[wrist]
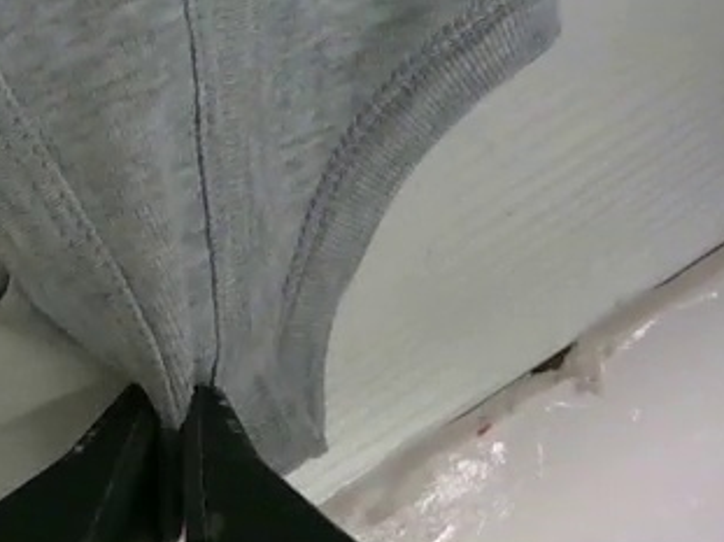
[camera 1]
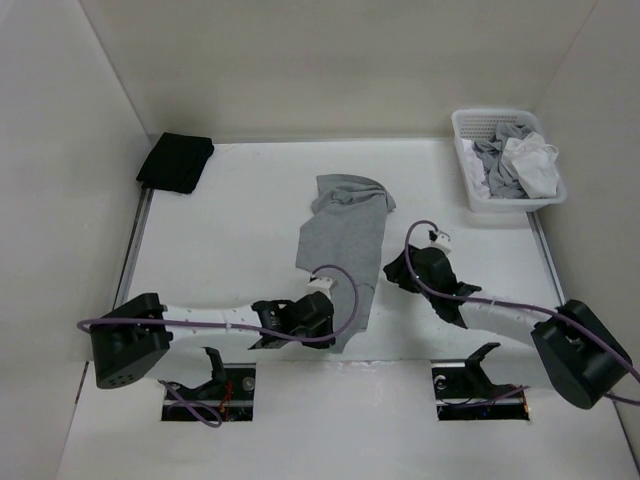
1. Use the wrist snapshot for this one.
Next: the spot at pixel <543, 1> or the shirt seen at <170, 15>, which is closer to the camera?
The shirt seen at <170, 15>
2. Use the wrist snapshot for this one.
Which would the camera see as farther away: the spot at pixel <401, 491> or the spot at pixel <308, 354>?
The spot at pixel <401, 491>
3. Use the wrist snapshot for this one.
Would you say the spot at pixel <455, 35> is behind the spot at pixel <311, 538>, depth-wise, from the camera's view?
Yes
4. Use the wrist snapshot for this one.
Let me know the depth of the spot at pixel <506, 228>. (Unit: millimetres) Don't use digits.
One hundred eighty-six millimetres
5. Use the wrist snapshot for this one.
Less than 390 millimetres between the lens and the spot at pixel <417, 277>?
Yes
